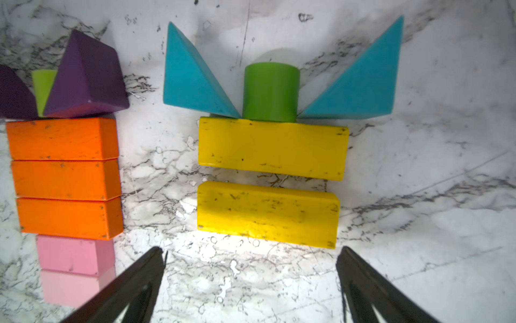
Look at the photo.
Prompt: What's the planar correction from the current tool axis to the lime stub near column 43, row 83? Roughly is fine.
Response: 15 cm left; 7 cm up

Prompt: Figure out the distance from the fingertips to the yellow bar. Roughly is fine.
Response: 6 cm

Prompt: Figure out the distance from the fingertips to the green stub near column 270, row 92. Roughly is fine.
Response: 9 cm

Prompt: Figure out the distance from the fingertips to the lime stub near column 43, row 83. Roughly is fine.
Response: 18 cm

